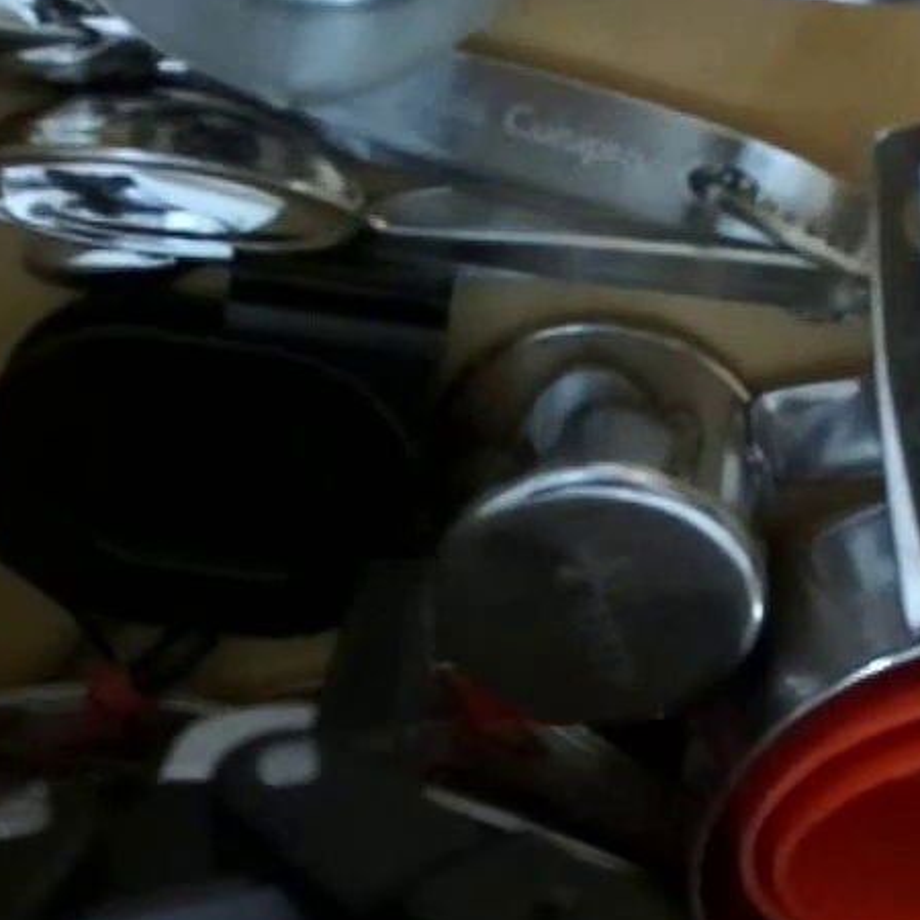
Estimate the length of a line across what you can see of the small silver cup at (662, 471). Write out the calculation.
Physical span ~ 5.5 cm
Endpoints: (648, 716), (671, 333)
Span in pixels = sqrt((671 - 648)**2 + (716 - 333)**2) = 384 px
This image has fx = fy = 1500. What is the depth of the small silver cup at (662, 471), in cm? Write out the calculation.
Depth = focal length * physical span / span in pixels = 1500 * 5.5 / 384 = 21.5 cm
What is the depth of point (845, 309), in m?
0.206
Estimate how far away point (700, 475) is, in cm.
20.4
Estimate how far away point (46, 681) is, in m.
0.257
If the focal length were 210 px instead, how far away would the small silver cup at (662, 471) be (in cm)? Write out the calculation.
Depth = focal length * physical span / span in pixels = 210 * 5.5 / 384 = 3.0 cm
